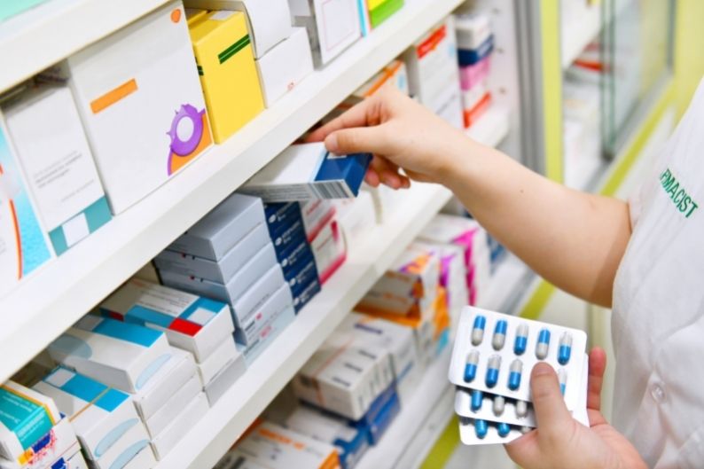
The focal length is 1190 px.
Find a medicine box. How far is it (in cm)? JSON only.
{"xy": [227, 71], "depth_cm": 95.1}
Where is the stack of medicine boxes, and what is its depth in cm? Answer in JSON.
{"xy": [234, 269], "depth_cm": 98.5}
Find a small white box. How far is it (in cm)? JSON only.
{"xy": [173, 316], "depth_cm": 96.4}
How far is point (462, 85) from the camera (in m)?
1.339
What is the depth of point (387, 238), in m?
1.185
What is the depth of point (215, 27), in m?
0.934
